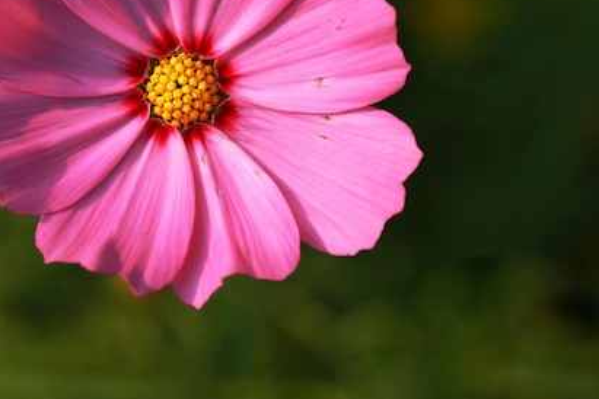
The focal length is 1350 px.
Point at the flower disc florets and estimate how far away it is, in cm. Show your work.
Pixel: (182, 89)
Edge pixels: (146, 74), (220, 102)
Size in pixels = √((220 - 146)² + (102 - 74)²) = 79 px
Physical size ≈ 1.3 cm
Depth = focal length × physical size / size in pixels = 1350 × 1.3 / 79 = 22.2 cm
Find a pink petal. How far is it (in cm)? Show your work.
Pixel: (331, 169)
Edge pixels: (228, 114), (402, 206)
Size in pixels = √((402 - 228)² + (206 - 114)²) = 197 px
Physical size ≈ 3.0 cm
Depth = focal length × physical size / size in pixels = 1350 × 3.0 / 197 = 20.6 cm
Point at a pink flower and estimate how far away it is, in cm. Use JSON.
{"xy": [185, 91], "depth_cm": 21.8}
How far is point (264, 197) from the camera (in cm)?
20.9
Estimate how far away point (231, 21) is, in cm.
21.3
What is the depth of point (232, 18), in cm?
21.3
